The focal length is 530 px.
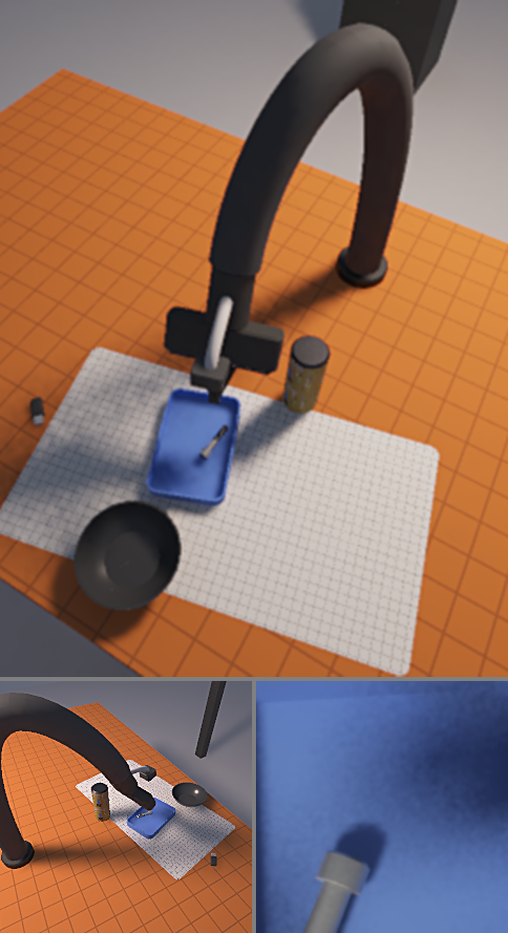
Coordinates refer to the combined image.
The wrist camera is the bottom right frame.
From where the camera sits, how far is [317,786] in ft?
0.592

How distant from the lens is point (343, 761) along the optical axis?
183 mm

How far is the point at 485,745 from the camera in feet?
0.623

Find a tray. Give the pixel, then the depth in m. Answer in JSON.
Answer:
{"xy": [428, 913], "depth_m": 0.173}

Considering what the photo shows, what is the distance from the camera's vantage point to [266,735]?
0.602 feet
